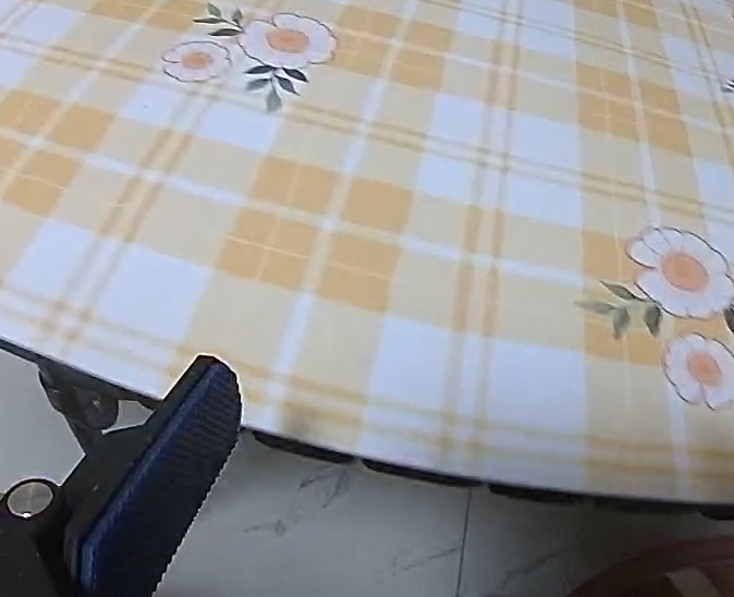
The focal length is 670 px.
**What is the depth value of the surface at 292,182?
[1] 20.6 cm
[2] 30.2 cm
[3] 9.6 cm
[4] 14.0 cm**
[1] 20.6 cm

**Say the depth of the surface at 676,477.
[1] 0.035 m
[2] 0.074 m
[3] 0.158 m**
[3] 0.158 m

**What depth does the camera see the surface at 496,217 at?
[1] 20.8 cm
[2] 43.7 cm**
[1] 20.8 cm

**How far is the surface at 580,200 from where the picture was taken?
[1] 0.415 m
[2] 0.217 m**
[2] 0.217 m

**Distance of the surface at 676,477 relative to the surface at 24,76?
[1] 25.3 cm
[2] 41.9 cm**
[1] 25.3 cm

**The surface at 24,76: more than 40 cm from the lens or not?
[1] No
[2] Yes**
[1] No

